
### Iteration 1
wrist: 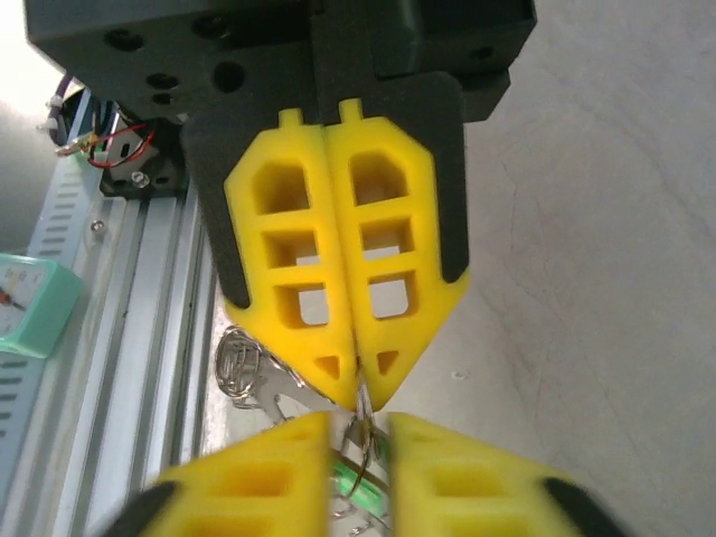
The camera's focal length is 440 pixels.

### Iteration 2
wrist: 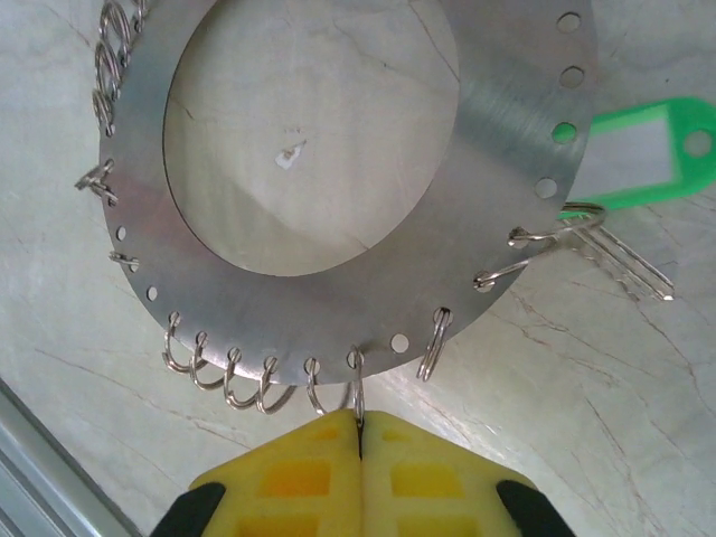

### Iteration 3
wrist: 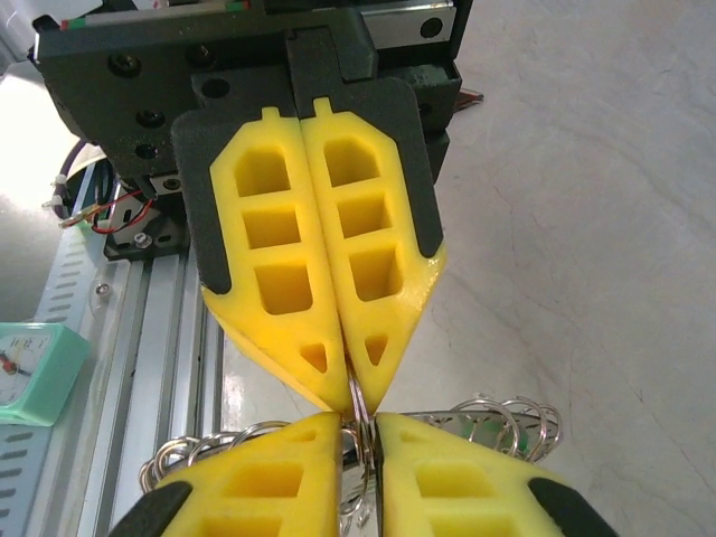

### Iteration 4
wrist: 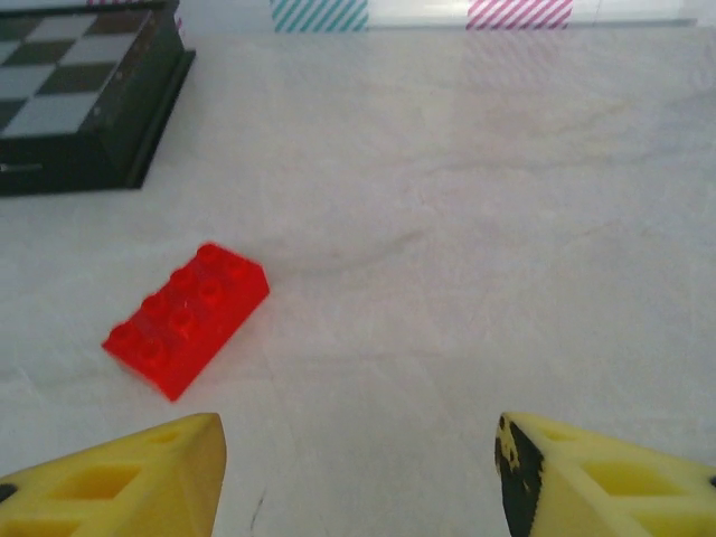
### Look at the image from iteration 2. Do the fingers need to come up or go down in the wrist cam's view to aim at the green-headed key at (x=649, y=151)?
up

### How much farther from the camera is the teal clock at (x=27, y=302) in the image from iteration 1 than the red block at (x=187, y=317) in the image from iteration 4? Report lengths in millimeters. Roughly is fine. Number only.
111

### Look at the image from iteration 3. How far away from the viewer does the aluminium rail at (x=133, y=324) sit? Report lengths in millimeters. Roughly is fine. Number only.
325

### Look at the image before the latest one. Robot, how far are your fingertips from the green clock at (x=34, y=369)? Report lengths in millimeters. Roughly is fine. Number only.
273

